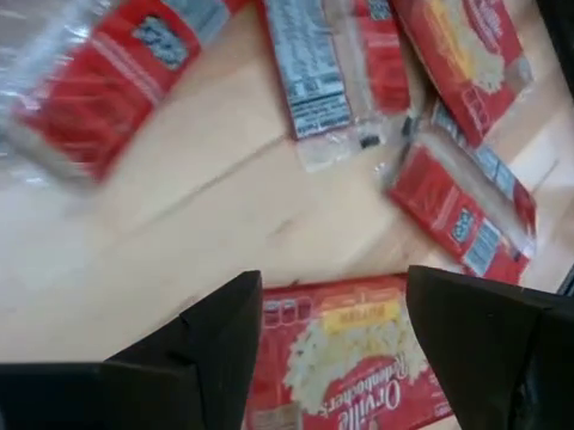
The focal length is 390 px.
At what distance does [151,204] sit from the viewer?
0.657 ft

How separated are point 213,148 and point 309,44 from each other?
88 millimetres

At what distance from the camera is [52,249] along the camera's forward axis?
17.5 centimetres

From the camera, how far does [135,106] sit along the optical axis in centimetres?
17.9

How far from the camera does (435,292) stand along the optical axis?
0.271 ft

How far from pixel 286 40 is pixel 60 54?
122 millimetres

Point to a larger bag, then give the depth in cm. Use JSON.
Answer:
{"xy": [329, 351], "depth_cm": 23.3}

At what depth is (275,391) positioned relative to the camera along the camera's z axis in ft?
0.686

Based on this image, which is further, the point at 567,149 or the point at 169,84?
the point at 567,149

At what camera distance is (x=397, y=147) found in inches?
11.90

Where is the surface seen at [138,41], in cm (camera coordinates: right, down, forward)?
(-6.8, -8.0, 17.9)

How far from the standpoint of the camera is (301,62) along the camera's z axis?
0.772ft

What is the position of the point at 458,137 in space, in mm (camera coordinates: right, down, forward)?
(134, -60, 298)

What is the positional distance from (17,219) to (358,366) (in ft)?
0.656

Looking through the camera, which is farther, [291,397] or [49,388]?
[291,397]

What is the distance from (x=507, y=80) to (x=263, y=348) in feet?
0.961

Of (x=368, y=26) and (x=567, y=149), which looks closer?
(x=368, y=26)

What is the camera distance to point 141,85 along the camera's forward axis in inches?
7.10
